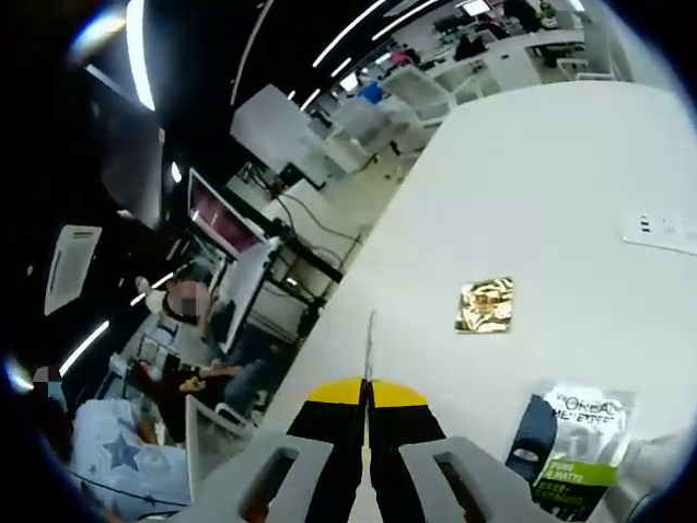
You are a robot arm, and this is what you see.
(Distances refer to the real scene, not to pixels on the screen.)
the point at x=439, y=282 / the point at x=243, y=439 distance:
71.3 centimeters.
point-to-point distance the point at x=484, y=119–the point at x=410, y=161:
193.8 centimeters.
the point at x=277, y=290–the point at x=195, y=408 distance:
128.5 centimeters.
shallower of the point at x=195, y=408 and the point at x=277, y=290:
The point at x=195, y=408.
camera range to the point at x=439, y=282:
28.2 centimeters.
